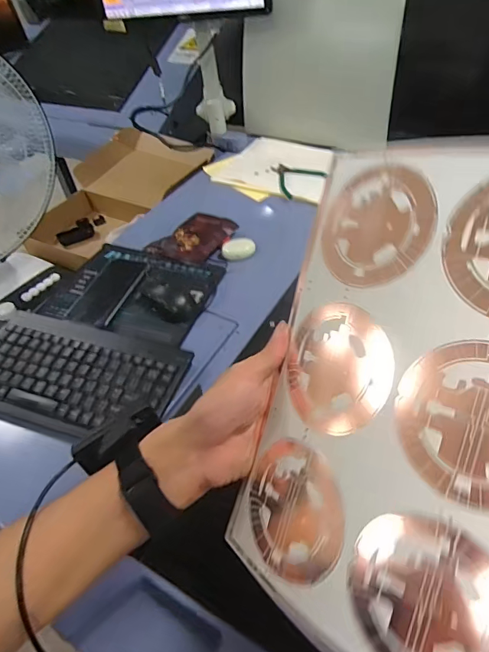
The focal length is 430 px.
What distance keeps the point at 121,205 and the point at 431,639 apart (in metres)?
1.45

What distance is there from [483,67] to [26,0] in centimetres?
206.7

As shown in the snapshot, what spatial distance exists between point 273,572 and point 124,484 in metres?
0.12

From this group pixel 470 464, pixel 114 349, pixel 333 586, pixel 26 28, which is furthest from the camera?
pixel 26 28

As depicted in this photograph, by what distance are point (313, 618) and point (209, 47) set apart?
1.04 meters

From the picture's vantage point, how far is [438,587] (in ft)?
0.83

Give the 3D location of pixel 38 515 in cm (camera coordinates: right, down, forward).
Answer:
(-15.1, 13.8, 33.3)

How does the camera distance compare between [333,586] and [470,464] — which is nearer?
[470,464]

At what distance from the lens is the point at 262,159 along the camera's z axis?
0.97m

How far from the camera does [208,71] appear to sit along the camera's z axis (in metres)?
0.96

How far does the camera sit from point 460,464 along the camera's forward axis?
249 millimetres

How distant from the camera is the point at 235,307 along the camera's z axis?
657 millimetres

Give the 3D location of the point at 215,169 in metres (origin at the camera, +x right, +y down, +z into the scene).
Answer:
(-0.068, -0.366, 0.965)

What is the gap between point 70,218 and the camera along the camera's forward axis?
4.493ft

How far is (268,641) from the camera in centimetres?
43.9

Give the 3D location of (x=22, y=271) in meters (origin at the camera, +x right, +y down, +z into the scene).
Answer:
(-0.592, -0.148, 1.147)

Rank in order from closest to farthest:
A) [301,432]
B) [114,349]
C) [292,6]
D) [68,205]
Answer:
[301,432] → [114,349] → [292,6] → [68,205]

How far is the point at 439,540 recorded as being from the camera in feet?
0.84

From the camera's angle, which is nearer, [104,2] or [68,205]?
[104,2]

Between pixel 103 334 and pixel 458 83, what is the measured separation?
35.84 inches

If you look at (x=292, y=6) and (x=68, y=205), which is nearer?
(x=292, y=6)

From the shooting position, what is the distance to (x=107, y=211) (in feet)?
4.75

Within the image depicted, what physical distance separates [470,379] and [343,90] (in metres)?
0.93
